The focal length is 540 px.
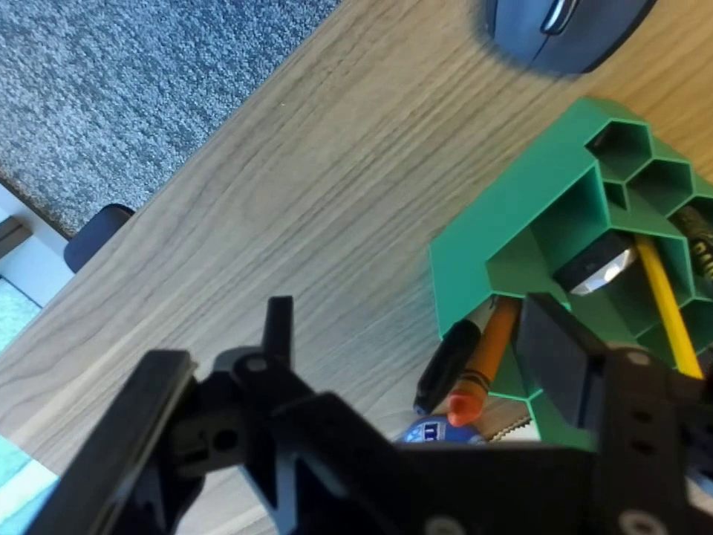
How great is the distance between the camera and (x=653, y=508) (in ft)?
0.243

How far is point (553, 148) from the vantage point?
25.4cm

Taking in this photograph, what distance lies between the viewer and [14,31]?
100.1cm

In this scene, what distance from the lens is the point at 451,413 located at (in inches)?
9.00

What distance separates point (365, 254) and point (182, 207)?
0.360ft

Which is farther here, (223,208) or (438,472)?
(223,208)

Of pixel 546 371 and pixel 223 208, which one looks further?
pixel 223 208

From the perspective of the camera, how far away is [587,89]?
0.264 m

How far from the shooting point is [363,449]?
86 mm

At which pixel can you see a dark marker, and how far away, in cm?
(448, 364), 22.0 cm

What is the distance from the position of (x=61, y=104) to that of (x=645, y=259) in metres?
1.131

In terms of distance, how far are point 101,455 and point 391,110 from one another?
226mm

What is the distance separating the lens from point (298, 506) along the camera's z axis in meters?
0.099

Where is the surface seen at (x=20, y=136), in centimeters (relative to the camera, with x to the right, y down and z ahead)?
(-70.8, -27.7, 109.8)

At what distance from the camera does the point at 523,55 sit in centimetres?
24.7

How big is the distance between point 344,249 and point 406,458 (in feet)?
0.770

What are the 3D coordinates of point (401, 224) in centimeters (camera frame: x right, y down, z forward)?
(2.4, -2.4, 30.4)

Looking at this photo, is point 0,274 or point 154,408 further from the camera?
point 0,274
